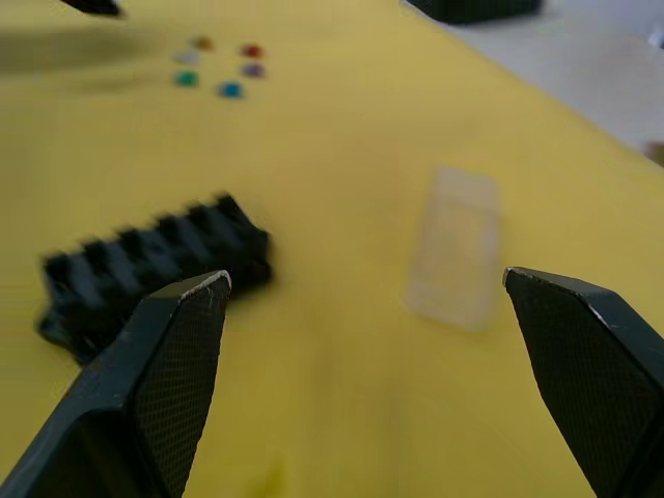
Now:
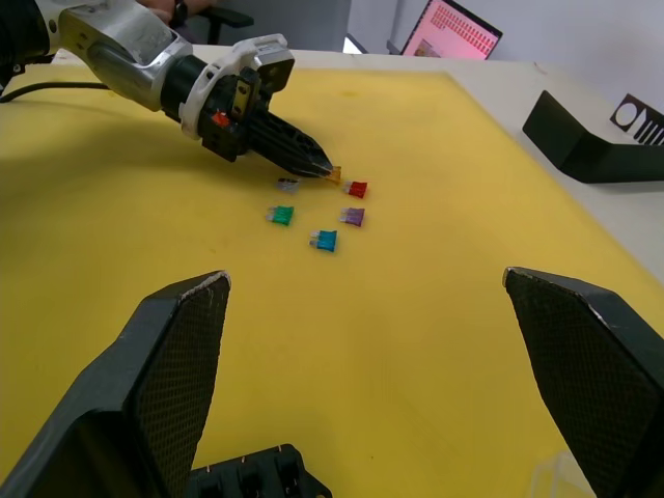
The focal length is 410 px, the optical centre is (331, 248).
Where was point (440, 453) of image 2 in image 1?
[337, 200]
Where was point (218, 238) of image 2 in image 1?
[113, 101]
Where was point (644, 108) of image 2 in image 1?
out of view
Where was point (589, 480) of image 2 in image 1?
on the gripper
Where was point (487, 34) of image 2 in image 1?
out of view
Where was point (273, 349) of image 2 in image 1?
[184, 164]
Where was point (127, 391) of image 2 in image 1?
on the gripper
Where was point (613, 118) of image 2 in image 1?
out of view
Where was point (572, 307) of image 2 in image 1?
on the gripper
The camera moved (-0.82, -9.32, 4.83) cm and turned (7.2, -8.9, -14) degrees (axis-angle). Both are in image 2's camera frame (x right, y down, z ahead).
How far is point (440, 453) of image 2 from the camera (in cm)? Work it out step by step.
Same point in image 1: (337, 200)
Lens distortion: small
With the camera's turn undone = (337, 200) rotated by (-7.2, 8.9, 14) degrees = (406, 262)
Parallax in y = 262 - 453 = -191 px
Pixels from centre = 262 - 248 = 14 px
Depth = (focal length × move down - pixels from centre × move ahead) / parallax = (410 × (-9.32) - 14 × 4.83) / (-191) = (-3821.2 - 67.62) / (-191) = -3888.82 / (-191) = 20.4 cm
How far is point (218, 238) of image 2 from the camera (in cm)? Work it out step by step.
Same point in image 1: (113, 101)
Lens distortion: small
With the camera's turn undone = (113, 101) rotated by (-7.2, 8.9, 14) degrees = (226, 128)
Parallax in y = 128 - 238 = -110 px
Pixels from centre = 128 - 248 = -120 px
Depth = (focal length × move down - pixels from centre × move ahead) / parallax = (410 × (-9.32) - (-120) × 4.83) / (-110) = (-3821.2 - (-579.6)) / (-110) = -3241.6 / (-110) = 29.5 cm
